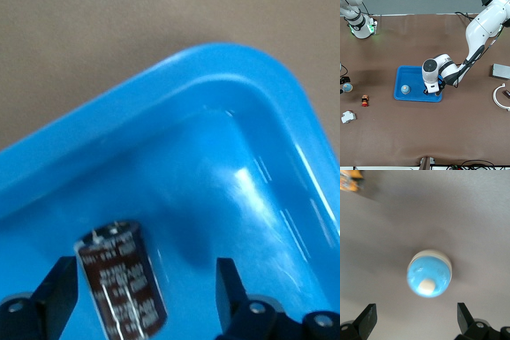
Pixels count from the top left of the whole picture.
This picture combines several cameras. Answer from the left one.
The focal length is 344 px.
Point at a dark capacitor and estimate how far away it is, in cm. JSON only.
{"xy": [122, 283], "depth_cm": 13.7}
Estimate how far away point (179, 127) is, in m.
0.154
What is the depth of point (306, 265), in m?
0.163
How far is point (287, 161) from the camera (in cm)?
13.7
